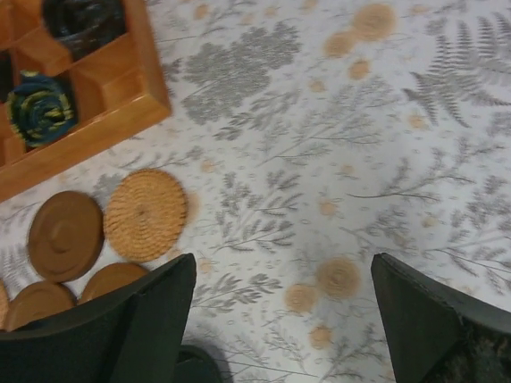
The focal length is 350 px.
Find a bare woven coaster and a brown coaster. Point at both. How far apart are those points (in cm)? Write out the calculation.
Bare woven coaster: pixel (146, 212), depth: about 38.7 cm
Brown coaster: pixel (66, 235), depth: about 41.1 cm
Gap in the image plane: about 10.8 cm
Depth gap = 41.1 - 38.7 = 2.4 cm
Distance = sqrt(gap in the image plane^2 + depth gap^2) = sqrt(10.8^2 + 2.4^2) = 11.1 cm
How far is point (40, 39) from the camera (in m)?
0.459
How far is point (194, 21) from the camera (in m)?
0.430
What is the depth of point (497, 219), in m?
0.293
